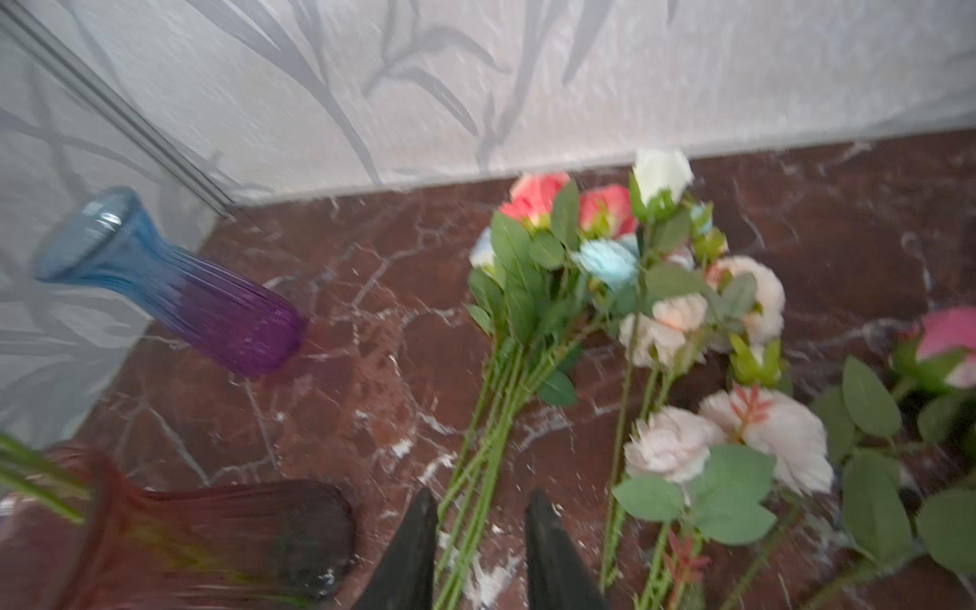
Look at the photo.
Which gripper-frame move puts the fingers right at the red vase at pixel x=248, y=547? 16.0 centimeters to the left / 16.6 centimeters down / 8.7 centimeters forward
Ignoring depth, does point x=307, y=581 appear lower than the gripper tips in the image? yes
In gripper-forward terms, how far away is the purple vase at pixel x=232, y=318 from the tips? ~28.3 centimeters
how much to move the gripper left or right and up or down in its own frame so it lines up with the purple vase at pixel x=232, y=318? 27.1 centimeters to the left / 9.8 centimeters down
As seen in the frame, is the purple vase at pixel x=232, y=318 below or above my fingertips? above
